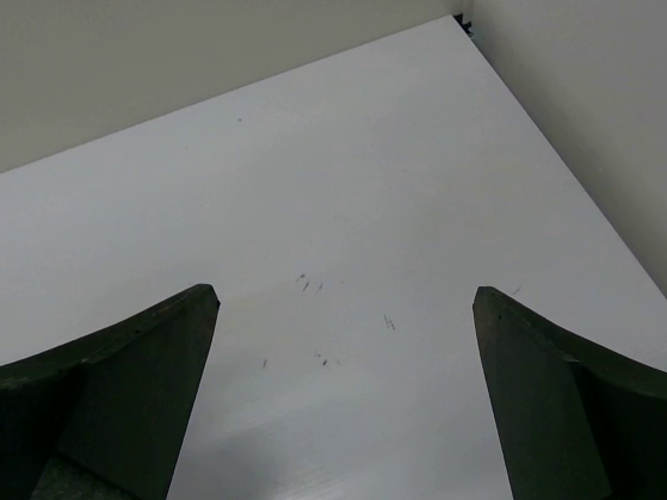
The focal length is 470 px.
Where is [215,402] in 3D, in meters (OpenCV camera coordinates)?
(-0.103, 0.134, 0.420)

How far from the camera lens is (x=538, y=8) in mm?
458

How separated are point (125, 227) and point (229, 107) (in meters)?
0.190

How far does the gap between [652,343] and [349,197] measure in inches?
12.09

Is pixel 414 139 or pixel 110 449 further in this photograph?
pixel 414 139

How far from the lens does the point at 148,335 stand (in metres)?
0.107

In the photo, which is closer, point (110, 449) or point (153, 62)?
point (110, 449)

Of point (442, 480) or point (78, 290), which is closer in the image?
point (442, 480)

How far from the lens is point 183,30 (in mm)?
512

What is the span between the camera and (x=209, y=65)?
55.9 centimetres

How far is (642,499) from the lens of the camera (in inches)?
2.48

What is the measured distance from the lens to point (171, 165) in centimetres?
55.7

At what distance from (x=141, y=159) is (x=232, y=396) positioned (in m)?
0.314

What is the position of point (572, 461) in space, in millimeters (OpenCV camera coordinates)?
(41, 37, 79)

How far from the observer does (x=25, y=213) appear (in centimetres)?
56.0

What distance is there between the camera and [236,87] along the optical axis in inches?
23.52

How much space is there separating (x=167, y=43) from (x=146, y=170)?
14.5 centimetres

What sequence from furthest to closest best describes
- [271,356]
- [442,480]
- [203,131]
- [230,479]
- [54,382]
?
[203,131] > [271,356] > [230,479] > [442,480] > [54,382]

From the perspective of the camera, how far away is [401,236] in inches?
18.17

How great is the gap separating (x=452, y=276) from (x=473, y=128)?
0.181 m

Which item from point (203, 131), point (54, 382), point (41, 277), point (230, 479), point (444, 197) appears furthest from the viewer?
point (203, 131)

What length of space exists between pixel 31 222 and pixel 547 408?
0.606 meters

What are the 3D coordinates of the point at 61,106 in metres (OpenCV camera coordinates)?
(-0.311, -0.164, 0.546)
